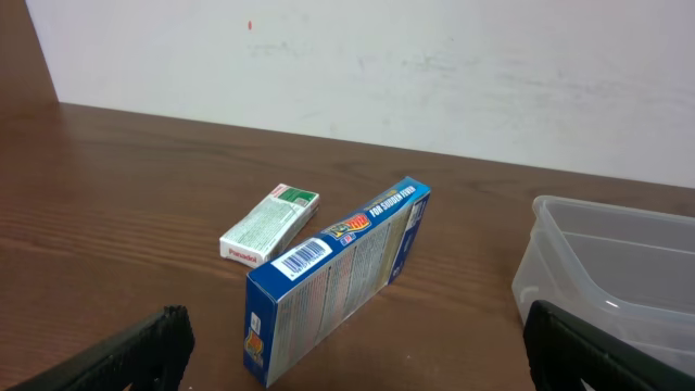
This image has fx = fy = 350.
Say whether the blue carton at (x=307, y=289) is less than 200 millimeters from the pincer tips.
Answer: Yes
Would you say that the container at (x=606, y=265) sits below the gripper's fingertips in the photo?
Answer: No
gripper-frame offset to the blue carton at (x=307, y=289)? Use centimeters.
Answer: Left by 2.4 centimeters / down by 6.9 centimeters / forward by 9.2 centimeters
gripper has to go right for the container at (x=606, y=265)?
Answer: Yes
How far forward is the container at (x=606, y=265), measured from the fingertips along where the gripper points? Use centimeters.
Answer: 20.4 centimeters
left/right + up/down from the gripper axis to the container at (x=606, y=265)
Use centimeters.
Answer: Right by 24.8 centimeters / down by 13.7 centimeters
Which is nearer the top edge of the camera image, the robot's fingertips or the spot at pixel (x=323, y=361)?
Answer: The robot's fingertips
